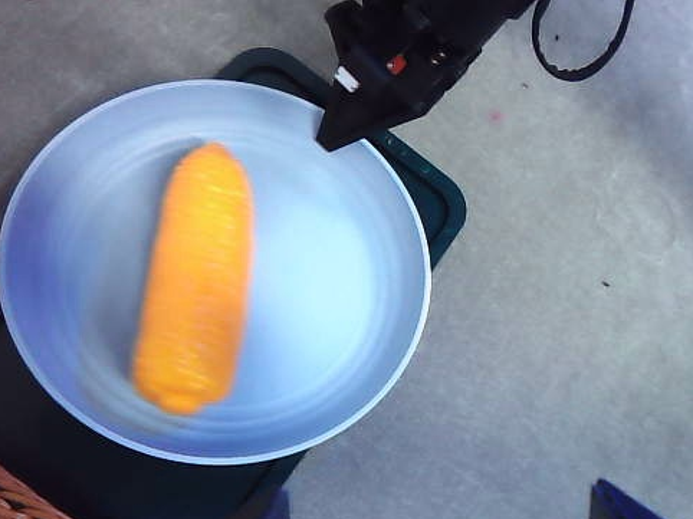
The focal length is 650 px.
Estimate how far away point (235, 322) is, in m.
0.315
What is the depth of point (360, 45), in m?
0.307
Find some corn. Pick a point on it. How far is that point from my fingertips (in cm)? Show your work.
Where the fingertips would meet: pixel (447, 501), depth ~ 12.3 cm
Corn: pixel (193, 318), depth ~ 30.0 cm
Ahead = object depth - fingertip depth = 30.0 - 12.3 = 17.7 cm
Right of the fingertips ~ -11.5 cm
Down from the fingertips ~ -4.2 cm
Distance = sqrt(ahead**2 + right**2 + down**2) = sqrt(17.7**2 + (-11.5)**2 + (-4.2)**2) = 21.5 cm
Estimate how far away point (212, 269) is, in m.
0.310
